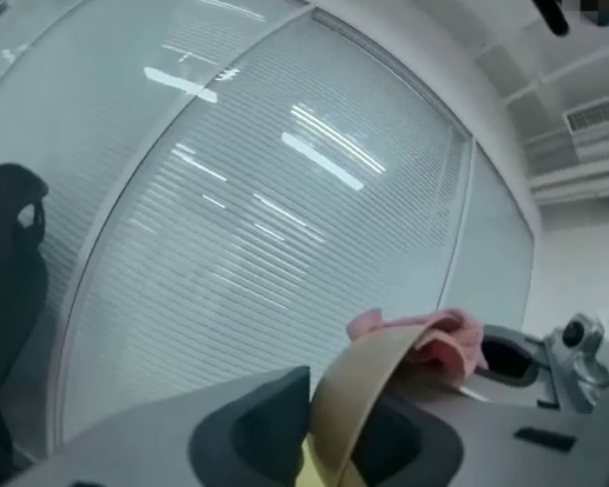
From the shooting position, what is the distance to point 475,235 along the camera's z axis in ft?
2.584

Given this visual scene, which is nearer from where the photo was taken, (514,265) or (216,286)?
(216,286)

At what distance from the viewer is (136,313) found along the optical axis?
422 mm

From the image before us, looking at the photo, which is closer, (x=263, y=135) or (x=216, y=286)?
(x=216, y=286)

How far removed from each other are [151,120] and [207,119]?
6.23 inches

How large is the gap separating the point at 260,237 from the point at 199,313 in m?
0.243

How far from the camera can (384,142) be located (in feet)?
2.314

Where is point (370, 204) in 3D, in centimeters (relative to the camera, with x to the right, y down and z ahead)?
(21.1, -12.7, 64.9)

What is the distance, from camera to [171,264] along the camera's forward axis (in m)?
0.464

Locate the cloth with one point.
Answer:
(431,338)

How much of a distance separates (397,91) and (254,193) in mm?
795

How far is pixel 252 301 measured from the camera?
19.99 inches

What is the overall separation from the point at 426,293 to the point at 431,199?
1.225ft

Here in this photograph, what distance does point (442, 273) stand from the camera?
2.350 feet

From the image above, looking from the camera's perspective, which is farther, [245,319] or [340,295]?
[340,295]

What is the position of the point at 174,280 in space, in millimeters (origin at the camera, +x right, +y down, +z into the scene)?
(-316, 84, 461)

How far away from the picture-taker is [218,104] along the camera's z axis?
54.1 cm

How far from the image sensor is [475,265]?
2.516ft
